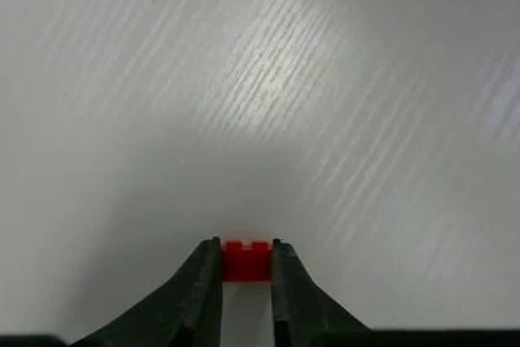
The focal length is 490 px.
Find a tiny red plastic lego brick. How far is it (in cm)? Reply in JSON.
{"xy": [246, 263], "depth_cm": 14.2}
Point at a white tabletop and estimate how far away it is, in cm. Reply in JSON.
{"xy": [114, 42], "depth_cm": 13.9}
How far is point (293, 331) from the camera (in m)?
0.08
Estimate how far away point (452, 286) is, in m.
0.15
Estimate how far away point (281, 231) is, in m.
0.15
